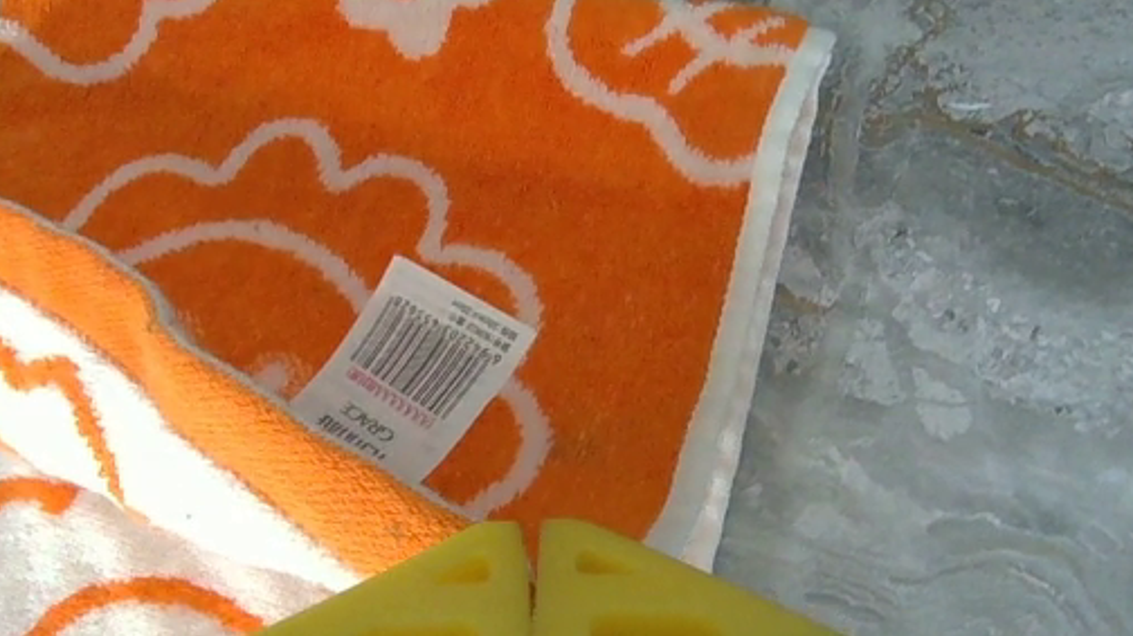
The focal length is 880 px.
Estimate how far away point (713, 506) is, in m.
0.202
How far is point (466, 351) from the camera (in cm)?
21.8
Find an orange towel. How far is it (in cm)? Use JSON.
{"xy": [192, 140], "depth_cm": 25.5}
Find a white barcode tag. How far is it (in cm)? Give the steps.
Pixel: (425, 358)
Edge pixels: (354, 329), (476, 417)
Size in the image = √((476 − 354)² + (417 − 329)²) = 150 px
True size ≈ 3.9 cm
Distance = focal length × true size ÷ size in the image = 880 × 3.9 ÷ 150 = 22.9 cm
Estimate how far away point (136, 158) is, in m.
0.256
